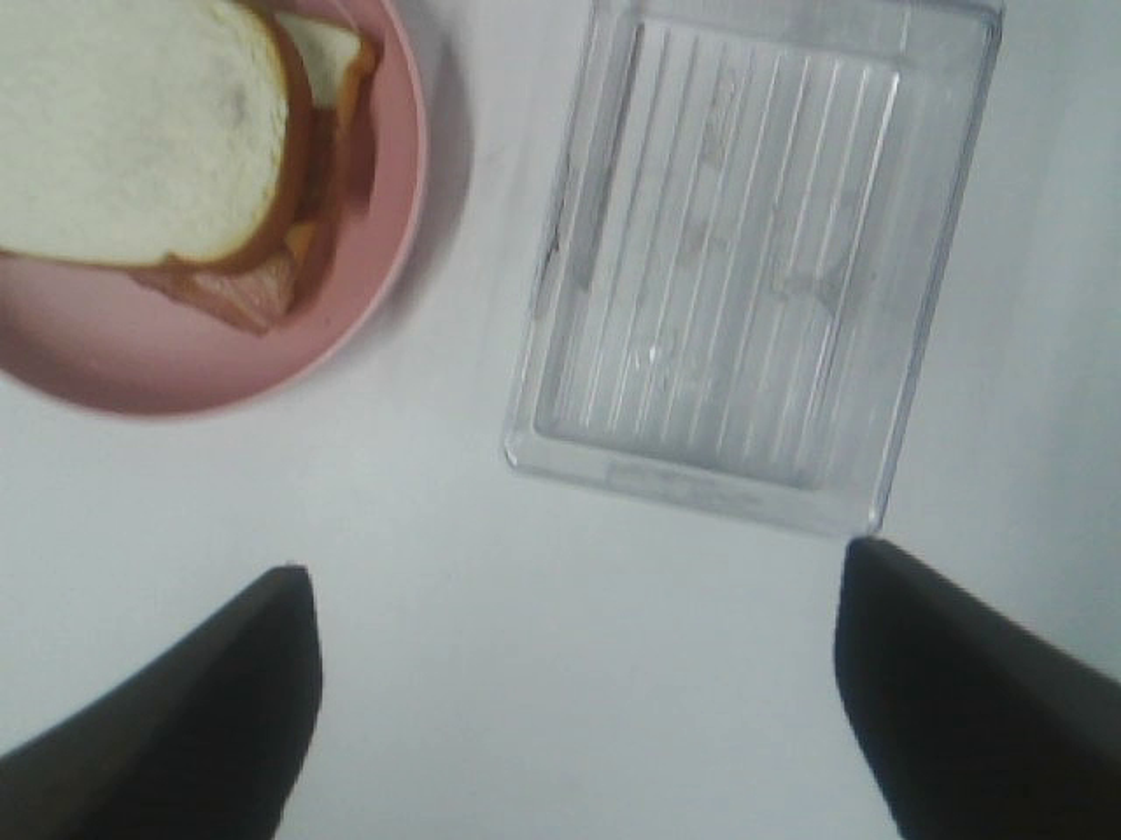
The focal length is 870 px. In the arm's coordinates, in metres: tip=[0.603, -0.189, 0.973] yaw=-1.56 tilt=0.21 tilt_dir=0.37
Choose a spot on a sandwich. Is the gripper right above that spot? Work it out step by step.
Sandwich: at (177, 130)
Spot straight below the gripper: (589, 370)
Offset right in the image: about -0.136 m
Offset up in the image: about 0.084 m
Image right, in the arm's axes = (cos(yaw), sin(yaw)) = (cos(-1.56), sin(-1.56)) = (0.011, -1.000)
Image up, in the arm's axes = (-sin(yaw), cos(yaw)) = (1.000, 0.011)
Move = offset right * image right + offset up * image up = -0.136 * (0.011, -1.000) + 0.084 * (1.000, 0.011) = (0.083, 0.137) m
New position = tip + move = (0.603, -0.189) + (0.083, 0.137) = (0.686, -0.052) m
Length of the move = sqrt(0.083^2 + 0.137^2) = 0.160 m
Lined up (within 0.02 m)? 0.160 >= 0.02, so no
